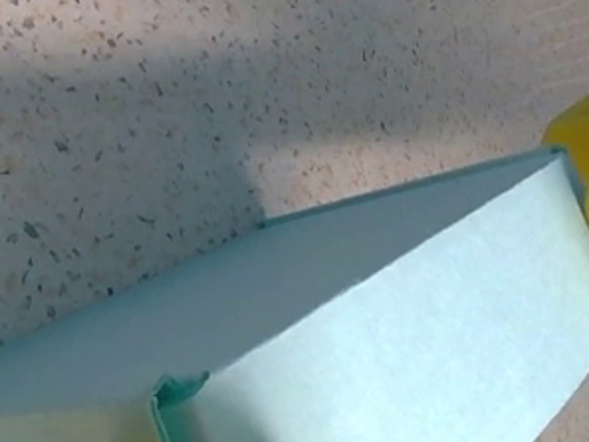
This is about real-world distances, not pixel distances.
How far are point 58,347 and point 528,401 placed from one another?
0.294 feet

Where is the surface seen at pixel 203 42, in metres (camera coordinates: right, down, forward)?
(-0.031, -0.061, 0.259)

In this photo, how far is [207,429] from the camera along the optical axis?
0.290 feet

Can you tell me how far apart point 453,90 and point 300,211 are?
17.8cm

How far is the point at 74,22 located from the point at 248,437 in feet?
0.522

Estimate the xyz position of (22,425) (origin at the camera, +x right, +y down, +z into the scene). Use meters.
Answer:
(-0.037, 0.028, 0.101)

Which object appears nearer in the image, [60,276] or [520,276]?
[520,276]

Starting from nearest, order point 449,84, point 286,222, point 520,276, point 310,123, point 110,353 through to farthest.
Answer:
point 110,353, point 520,276, point 286,222, point 310,123, point 449,84

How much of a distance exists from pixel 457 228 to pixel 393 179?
0.192m

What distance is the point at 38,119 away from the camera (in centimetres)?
19.9

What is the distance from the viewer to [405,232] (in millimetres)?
158

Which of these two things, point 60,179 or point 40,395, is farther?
point 60,179

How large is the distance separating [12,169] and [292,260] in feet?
0.254

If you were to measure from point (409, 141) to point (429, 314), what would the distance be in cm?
23.1

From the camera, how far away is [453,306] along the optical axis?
142 mm

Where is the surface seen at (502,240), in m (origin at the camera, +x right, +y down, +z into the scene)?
(0.042, 0.004, 0.164)

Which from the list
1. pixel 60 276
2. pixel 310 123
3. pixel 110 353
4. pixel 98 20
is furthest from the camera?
pixel 310 123

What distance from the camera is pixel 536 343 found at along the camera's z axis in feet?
0.529

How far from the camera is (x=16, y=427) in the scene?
0.102m

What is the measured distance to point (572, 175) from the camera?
7.86 inches

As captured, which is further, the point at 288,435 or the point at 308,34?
the point at 308,34

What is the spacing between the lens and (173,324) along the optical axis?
0.134m

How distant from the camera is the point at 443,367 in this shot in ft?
0.440
